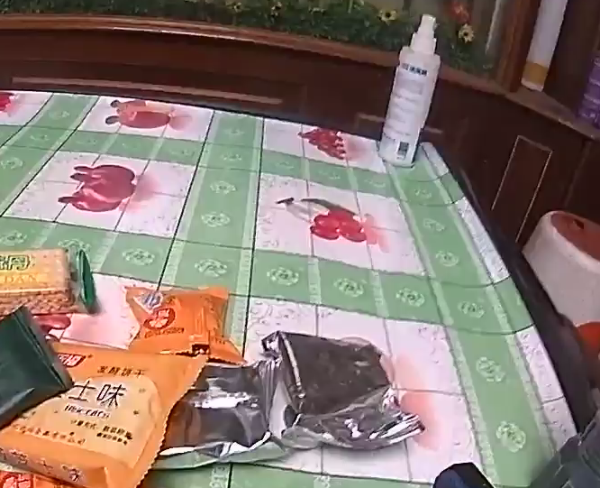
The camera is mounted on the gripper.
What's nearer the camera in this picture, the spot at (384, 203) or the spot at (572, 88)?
the spot at (384, 203)
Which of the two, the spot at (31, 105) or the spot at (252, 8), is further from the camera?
the spot at (252, 8)
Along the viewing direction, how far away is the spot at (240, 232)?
43.2 centimetres
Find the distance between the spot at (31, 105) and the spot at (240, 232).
35.1 centimetres
